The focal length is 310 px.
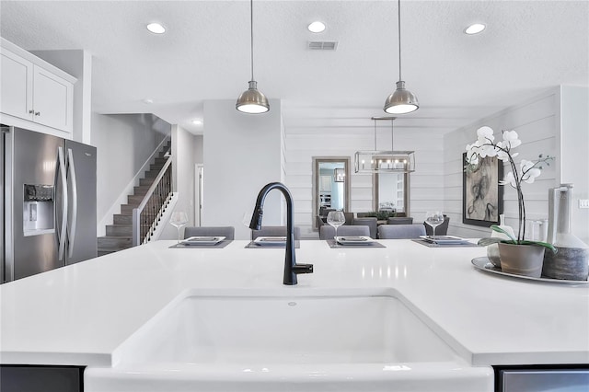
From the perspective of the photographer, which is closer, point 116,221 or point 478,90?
point 478,90

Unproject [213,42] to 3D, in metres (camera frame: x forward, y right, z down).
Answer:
(2.76, -0.72, -1.36)

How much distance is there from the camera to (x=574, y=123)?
389 cm

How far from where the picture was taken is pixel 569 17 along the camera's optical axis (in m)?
2.40

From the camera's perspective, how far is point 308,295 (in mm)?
950

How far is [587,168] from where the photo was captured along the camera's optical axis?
3861 millimetres

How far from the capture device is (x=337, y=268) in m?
1.28

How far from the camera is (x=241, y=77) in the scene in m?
3.58

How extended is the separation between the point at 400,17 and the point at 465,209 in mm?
4648

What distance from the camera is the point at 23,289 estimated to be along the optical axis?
0.98m

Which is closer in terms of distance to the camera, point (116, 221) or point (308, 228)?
point (116, 221)

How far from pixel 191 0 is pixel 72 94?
5.62 feet

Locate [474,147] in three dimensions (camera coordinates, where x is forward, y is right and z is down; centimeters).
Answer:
(119, 69, -18)

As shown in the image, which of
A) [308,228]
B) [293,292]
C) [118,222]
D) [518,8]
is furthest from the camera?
[308,228]

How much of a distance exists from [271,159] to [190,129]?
3.01 metres

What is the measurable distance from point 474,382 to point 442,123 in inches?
239

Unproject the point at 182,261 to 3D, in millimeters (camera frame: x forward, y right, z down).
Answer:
(1443, -519, 306)

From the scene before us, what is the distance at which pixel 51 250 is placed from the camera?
238 cm

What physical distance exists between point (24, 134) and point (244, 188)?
2555 millimetres

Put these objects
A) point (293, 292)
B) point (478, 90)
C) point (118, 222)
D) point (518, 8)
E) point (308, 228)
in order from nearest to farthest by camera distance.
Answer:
point (293, 292), point (518, 8), point (478, 90), point (118, 222), point (308, 228)

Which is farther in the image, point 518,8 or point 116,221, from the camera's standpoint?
point 116,221

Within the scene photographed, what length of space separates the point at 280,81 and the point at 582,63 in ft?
10.4

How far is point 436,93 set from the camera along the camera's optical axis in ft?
13.5
